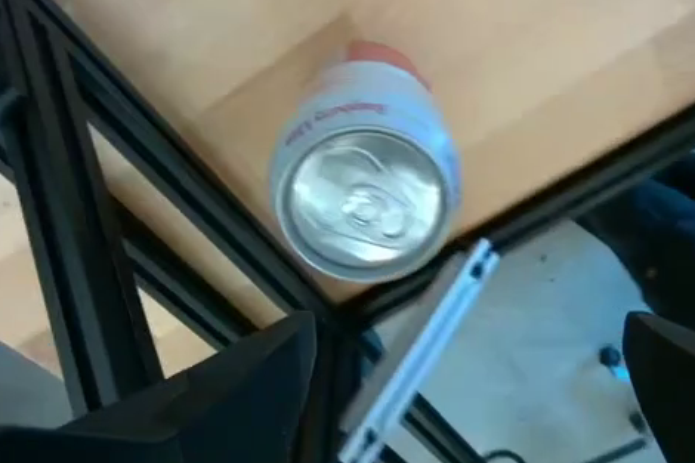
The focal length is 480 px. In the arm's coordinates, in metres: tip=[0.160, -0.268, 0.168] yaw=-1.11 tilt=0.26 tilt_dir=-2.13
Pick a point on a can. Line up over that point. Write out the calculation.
Can: pixel (365, 161)
Spot straight below the gripper: (424, 203)
Gap right in the picture ≈ -0.019 m
Gap up in the picture ≈ 0.016 m
Picture right, in the arm's axes = (cos(yaw), sin(yaw)) = (cos(-1.11), sin(-1.11)) = (0.445, -0.896)
Picture up, in the arm's axes = (-sin(yaw), cos(yaw)) = (0.896, 0.445)
Move = gap right × picture right + gap up × picture up = -0.019 × (0.445, -0.896) + 0.016 × (0.896, 0.445) = (0.006, 0.024) m
Target = tip + move = (0.160, -0.268) + (0.006, 0.024) = (0.166, -0.244) m
Length of the move = √(0.006² + 0.024²) = 0.025 m
Lined up already (within 0.02 m)? 0.025 ≥ 0.02, so no
